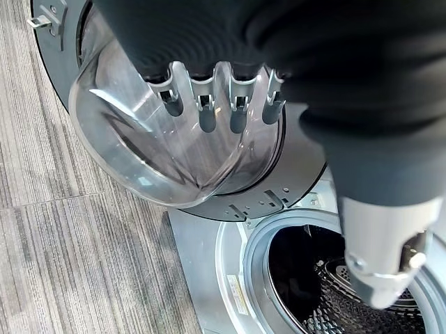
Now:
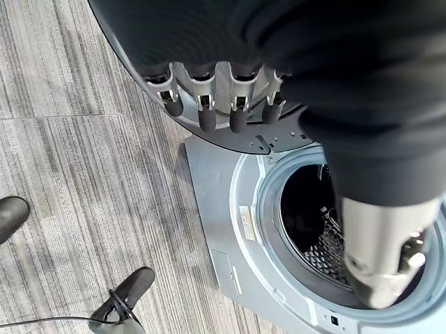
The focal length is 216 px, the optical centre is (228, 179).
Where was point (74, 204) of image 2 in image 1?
[47, 296]
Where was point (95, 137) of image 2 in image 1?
[74, 218]
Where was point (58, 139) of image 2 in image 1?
[35, 226]
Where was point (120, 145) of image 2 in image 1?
[100, 222]
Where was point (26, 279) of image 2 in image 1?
out of view
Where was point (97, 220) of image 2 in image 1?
[71, 311]
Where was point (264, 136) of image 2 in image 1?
[236, 205]
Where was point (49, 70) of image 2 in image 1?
[31, 161]
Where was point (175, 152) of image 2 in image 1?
[159, 221]
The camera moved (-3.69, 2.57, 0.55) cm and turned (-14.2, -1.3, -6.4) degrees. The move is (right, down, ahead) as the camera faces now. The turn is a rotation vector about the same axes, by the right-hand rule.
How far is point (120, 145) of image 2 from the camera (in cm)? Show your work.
Match in image 1: (100, 222)
Lens distortion: small
With the camera's turn undone = (100, 222) rotated by (14.2, 1.3, 6.4) degrees = (107, 154)
Parallax in x = 107 − 120 = -13 px
Pixels from centre = 107 − 228 = -121 px
Depth = (focal length × move right − pixels from centre × move ahead) / parallax = (216 × (-3.69) − (-121) × 0.55) / (-13) = (-797.04 − (-66.55)) / (-13) = -730.49 / (-13) = 56.2 cm
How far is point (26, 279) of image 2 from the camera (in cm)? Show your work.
Match in image 1: out of view, so can't triangulate
Depth by eye ≈ 45.9 cm
